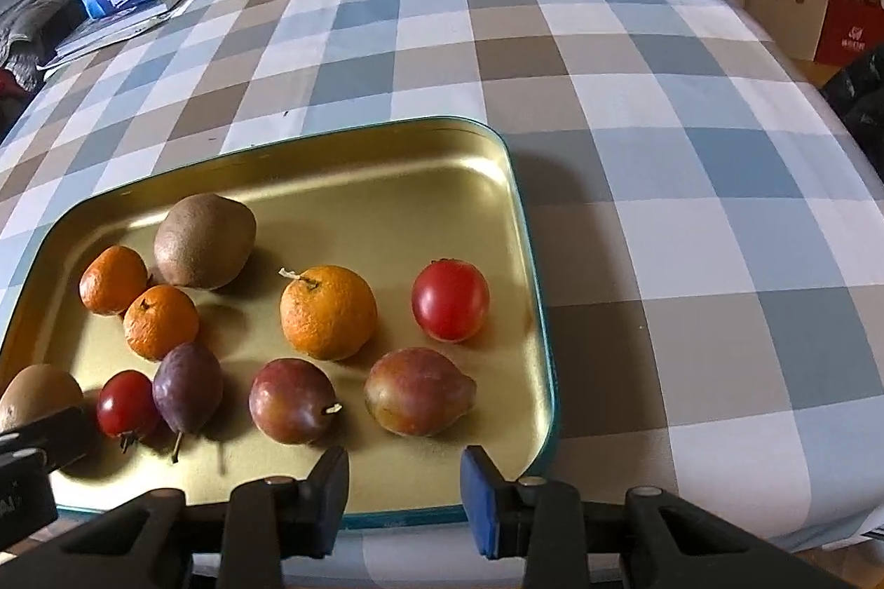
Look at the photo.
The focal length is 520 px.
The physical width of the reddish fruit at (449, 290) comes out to 0.033m.
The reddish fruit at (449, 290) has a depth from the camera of 0.221m.
